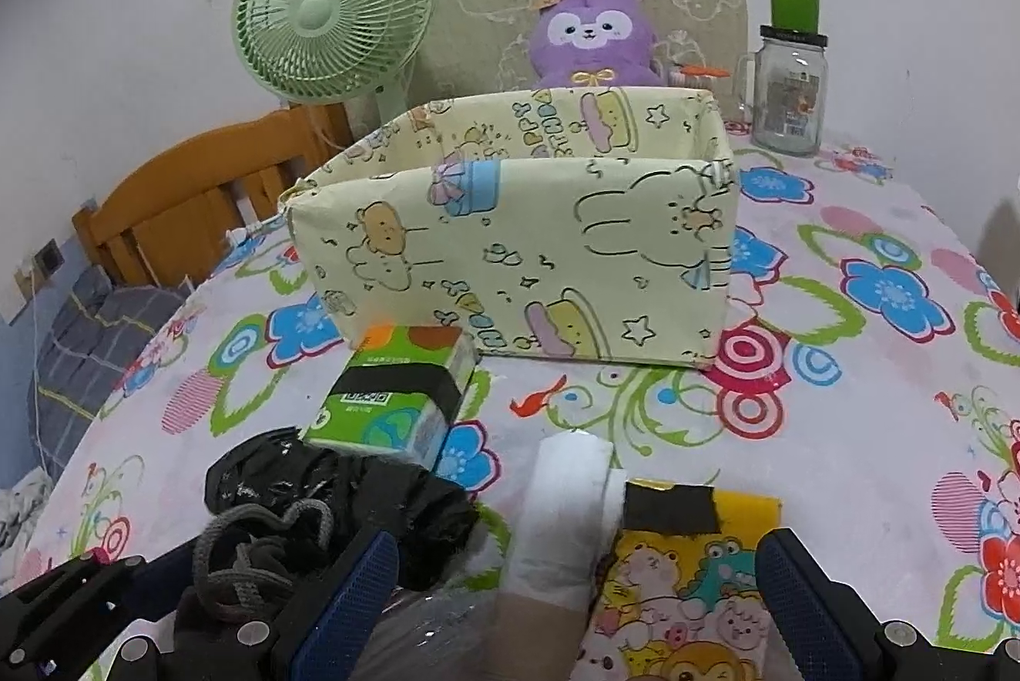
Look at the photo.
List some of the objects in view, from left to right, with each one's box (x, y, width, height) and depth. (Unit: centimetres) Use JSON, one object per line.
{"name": "yellow cartoon animal pouch", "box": [281, 87, 457, 280], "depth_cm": 16.1}
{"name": "green tissue pack", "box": [301, 325, 176, 145], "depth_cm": 18.1}
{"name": "glass mason jar", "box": [735, 25, 93, 131], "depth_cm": 37.8}

